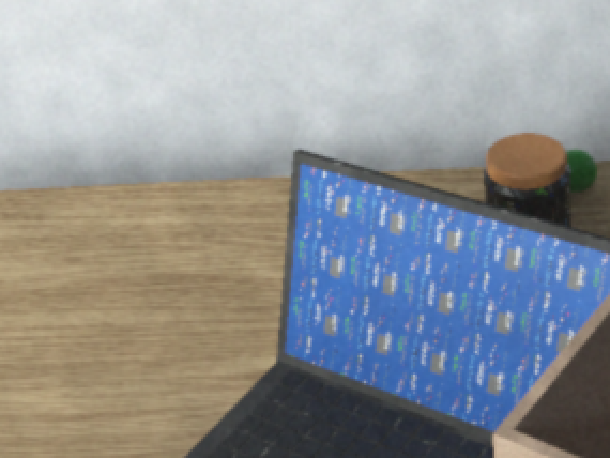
distance from camera to the laptop at (384, 418):
1.02 meters
distance from camera to the point at (504, 281):
0.94 meters
distance from camera to the point at (403, 416):
1.02 meters
distance from camera to the point at (225, 215):
1.29 meters
distance from camera to the point at (146, 245):
1.27 meters
distance from camera to the point at (183, 411):
1.08 meters
depth at the point at (54, 240):
1.30 meters
